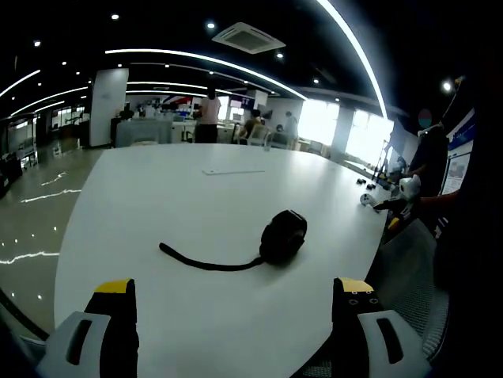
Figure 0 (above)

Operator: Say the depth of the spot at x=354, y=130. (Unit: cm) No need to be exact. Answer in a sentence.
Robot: Relative to the camera, the spot at x=354, y=130 sits at a depth of 434 cm.
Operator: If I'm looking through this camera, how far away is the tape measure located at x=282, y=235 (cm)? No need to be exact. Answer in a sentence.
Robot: The tape measure located at x=282, y=235 has a depth from the camera of 26 cm.
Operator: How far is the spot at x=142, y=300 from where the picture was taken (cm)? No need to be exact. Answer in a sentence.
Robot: In camera coordinates, the spot at x=142, y=300 has a depth of 15 cm.
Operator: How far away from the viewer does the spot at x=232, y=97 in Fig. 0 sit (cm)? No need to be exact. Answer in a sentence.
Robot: The camera sees the spot at x=232, y=97 in Fig. 0 at a depth of 370 cm.
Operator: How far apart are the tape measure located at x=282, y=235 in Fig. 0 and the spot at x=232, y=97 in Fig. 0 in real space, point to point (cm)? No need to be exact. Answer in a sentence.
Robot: The estimated distance from the spot at x=232, y=97 in Fig. 0 to the tape measure located at x=282, y=235 in Fig. 0 is 419 cm.
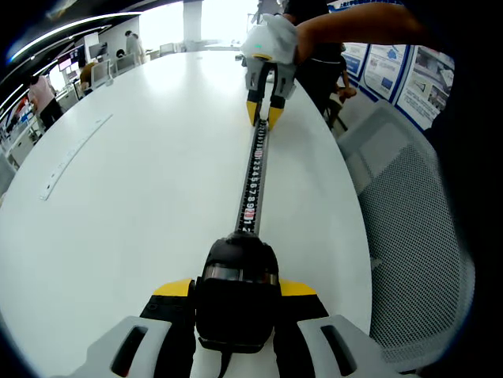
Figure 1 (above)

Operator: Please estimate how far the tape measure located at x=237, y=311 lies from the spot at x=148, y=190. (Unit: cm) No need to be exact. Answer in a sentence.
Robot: The distance from the tape measure located at x=237, y=311 to the spot at x=148, y=190 is 19 cm.
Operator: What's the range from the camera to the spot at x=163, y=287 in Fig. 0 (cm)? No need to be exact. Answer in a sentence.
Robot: The range from the camera to the spot at x=163, y=287 in Fig. 0 is 18 cm.
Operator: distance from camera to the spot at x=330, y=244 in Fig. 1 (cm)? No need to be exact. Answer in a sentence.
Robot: The spot at x=330, y=244 in Fig. 1 has a depth from the camera of 18 cm.
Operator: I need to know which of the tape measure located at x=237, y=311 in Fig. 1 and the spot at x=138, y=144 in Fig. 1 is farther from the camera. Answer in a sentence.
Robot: Of the tape measure located at x=237, y=311 in Fig. 1 and the spot at x=138, y=144 in Fig. 1, the camera is farther from the spot at x=138, y=144 in Fig. 1.
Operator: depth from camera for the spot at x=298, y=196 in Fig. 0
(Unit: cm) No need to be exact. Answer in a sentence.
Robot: Looking through the camera, the spot at x=298, y=196 in Fig. 0 is about 60 cm away.
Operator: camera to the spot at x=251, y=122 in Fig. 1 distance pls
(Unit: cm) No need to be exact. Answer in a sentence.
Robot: Measured from the camera, the spot at x=251, y=122 in Fig. 1 is 30 cm away.
